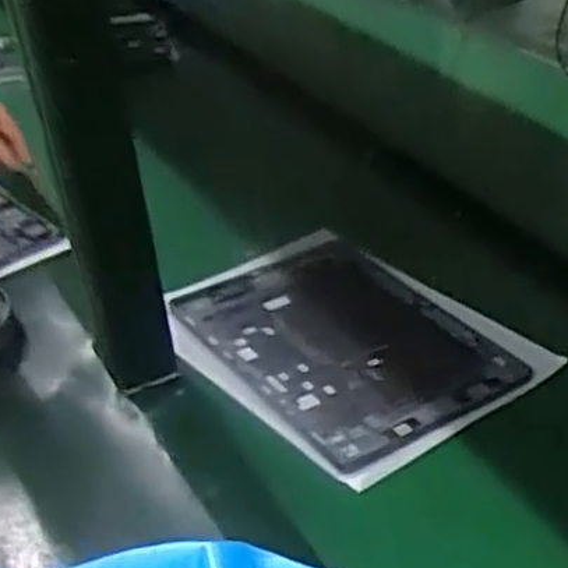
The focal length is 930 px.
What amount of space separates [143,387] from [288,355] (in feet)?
0.357

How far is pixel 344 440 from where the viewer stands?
61.5 cm

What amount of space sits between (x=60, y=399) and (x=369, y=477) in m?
0.241

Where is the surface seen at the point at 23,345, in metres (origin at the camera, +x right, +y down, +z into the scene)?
(-0.196, 0.050, 0.745)

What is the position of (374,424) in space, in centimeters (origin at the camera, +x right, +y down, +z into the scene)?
(6.2, 9.6, 62.7)

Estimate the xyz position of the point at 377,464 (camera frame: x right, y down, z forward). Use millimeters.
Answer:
(60, 116, 588)

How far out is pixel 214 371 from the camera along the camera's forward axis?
703mm

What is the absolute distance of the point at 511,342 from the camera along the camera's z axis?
2.281 feet

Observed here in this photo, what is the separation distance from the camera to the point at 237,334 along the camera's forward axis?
2.462ft

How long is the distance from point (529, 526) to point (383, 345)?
18.2 cm

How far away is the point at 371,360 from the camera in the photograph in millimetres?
693

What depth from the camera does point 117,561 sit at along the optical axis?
0.306m

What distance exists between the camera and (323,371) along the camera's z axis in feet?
2.231

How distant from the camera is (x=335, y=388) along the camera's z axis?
0.667 m

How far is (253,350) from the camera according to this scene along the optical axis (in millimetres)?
723
